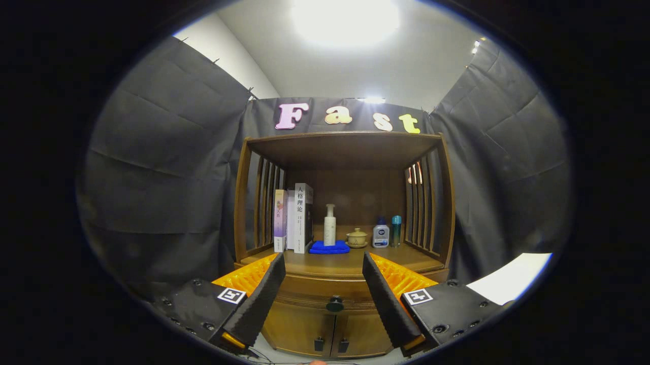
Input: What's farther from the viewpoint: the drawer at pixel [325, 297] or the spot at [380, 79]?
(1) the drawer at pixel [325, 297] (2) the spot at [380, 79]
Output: 2
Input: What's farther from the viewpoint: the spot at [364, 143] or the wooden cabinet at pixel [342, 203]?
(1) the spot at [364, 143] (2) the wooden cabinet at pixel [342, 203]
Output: 2
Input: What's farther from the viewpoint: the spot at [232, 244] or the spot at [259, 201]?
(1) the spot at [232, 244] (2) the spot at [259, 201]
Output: 1
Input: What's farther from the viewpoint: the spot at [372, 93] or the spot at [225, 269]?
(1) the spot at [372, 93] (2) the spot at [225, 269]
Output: 1
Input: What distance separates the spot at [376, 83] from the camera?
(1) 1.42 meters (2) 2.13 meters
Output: 2
